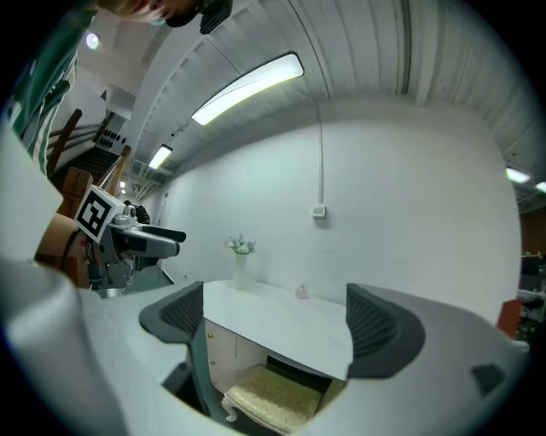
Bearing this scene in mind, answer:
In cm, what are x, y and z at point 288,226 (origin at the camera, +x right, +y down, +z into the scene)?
(10.9, 5.6, 95.8)

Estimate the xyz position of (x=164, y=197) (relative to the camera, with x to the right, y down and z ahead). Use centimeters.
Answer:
(-301.6, -59.1, 287.9)

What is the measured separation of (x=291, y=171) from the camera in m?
1.039

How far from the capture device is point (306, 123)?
3.478ft

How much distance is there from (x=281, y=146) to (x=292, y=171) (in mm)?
345

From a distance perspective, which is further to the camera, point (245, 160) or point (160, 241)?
point (245, 160)

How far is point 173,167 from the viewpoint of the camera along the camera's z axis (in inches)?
109.34

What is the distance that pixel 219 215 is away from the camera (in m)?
1.394

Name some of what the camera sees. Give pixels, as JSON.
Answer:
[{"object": "stool", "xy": [271, 398]}]

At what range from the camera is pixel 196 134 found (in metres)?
1.714

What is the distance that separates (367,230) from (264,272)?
792mm

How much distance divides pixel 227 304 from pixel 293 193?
2.802 feet

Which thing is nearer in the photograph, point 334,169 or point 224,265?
point 334,169

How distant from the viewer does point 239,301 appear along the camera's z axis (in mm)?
602

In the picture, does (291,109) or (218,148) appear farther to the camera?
(218,148)

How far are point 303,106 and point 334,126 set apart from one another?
0.530 meters

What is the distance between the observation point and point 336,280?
719mm

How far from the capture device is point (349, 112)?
0.863m
